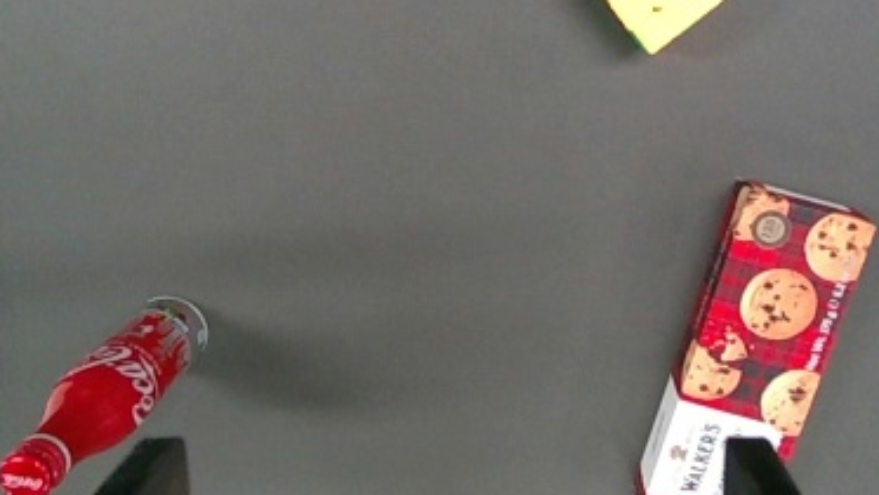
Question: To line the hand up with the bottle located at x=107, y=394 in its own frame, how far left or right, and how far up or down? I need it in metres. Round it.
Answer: left by 0.22 m, then down by 0.14 m

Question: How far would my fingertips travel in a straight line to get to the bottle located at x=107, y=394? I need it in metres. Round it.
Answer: 0.43 m

